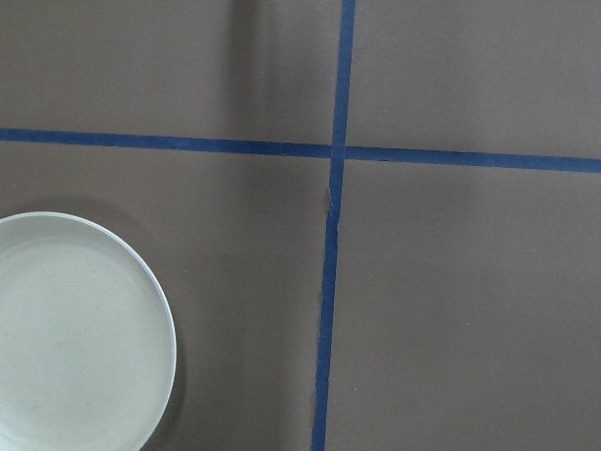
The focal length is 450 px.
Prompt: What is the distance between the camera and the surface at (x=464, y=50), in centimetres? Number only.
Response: 34

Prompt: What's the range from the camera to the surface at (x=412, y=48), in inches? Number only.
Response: 13

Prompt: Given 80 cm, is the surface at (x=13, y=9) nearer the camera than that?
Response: yep

